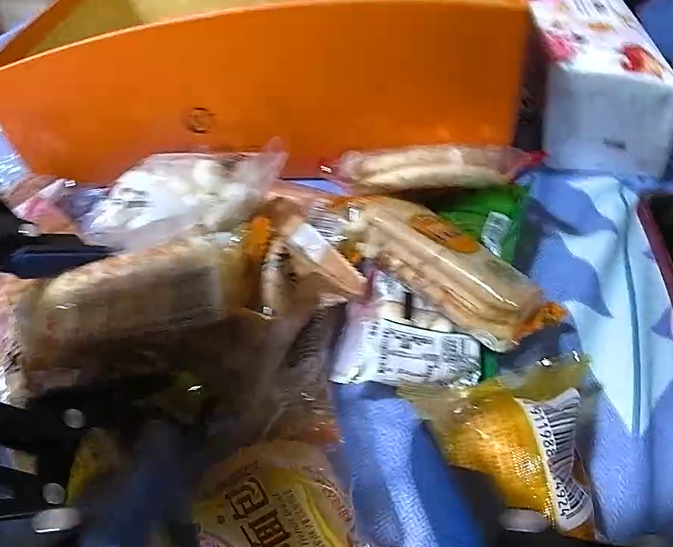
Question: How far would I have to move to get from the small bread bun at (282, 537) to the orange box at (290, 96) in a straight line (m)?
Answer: 0.203 m.

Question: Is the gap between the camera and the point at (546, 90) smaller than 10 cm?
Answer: No.

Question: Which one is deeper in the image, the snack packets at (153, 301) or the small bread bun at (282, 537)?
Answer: The snack packets.

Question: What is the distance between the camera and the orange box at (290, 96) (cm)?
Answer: 23.3 cm.

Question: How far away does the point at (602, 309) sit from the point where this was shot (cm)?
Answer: 20.9 cm.

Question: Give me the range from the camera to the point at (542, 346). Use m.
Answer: 0.202 m.

